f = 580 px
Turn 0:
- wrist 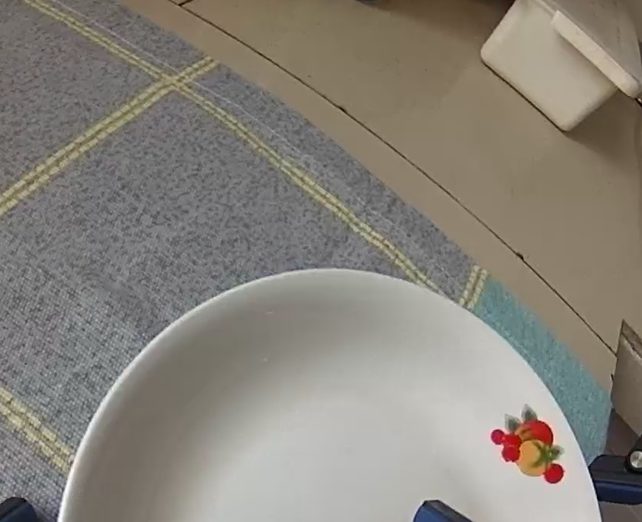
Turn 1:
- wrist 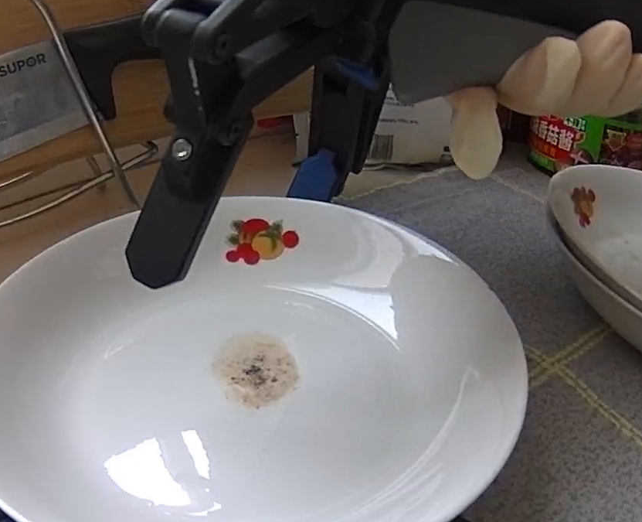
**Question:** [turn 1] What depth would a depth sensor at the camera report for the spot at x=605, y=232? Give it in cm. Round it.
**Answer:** 29 cm

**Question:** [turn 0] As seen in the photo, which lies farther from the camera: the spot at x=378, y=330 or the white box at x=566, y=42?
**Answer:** the white box at x=566, y=42

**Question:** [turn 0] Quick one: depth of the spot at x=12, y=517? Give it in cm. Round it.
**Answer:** 10 cm

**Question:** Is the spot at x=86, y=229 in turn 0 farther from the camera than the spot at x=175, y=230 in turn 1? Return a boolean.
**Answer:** true

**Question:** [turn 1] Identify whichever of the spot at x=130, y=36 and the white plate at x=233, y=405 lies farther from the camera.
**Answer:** the spot at x=130, y=36

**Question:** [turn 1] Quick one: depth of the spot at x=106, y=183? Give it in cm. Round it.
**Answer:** 35 cm

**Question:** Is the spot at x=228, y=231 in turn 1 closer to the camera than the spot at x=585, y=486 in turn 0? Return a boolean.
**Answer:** false

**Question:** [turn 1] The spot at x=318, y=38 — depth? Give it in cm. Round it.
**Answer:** 15 cm

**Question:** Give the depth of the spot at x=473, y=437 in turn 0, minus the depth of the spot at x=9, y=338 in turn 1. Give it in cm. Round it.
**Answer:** 4 cm

